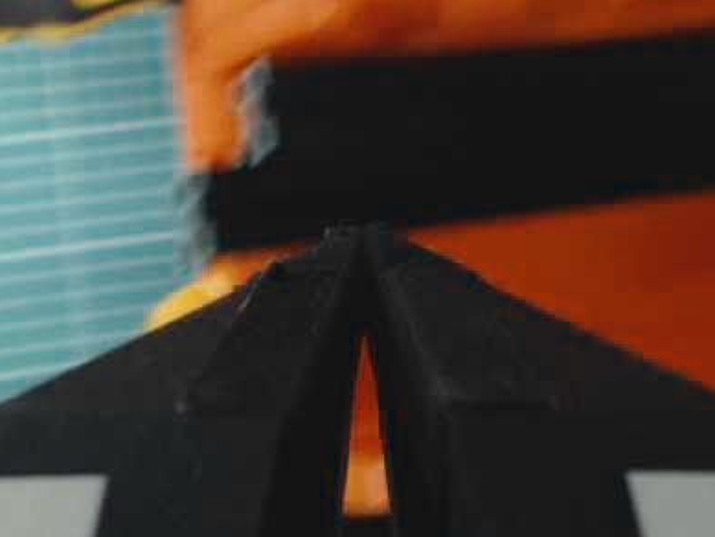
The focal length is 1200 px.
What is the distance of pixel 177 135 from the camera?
514 mm

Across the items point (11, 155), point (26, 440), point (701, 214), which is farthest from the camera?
point (11, 155)

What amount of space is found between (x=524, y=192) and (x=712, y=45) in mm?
59

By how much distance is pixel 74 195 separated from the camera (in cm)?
50.6

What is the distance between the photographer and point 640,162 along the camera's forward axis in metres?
0.284

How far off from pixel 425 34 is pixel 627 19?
49 mm

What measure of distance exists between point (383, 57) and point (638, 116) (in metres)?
0.066

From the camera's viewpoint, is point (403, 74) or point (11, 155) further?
point (11, 155)

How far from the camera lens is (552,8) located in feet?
0.833

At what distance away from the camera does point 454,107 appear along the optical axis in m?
0.261

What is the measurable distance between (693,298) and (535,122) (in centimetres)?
6.1

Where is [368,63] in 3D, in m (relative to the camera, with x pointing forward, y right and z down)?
(0.253, 0.002, -0.044)

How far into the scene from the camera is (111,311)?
50.8 cm

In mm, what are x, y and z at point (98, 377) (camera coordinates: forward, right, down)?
(86, -19, 8)

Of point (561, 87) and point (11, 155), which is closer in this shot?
point (561, 87)

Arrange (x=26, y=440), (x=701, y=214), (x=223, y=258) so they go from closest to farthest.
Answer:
(x=26, y=440)
(x=223, y=258)
(x=701, y=214)

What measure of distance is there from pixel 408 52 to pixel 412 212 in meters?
0.035

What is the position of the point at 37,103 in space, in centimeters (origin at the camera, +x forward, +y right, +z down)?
(50.4, -13.6, -7.0)

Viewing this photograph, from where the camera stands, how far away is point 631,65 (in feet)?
0.910

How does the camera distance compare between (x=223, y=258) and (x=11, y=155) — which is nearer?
(x=223, y=258)

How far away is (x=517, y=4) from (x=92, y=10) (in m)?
0.140

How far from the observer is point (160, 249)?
0.512m

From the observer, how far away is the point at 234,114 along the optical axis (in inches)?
10.60
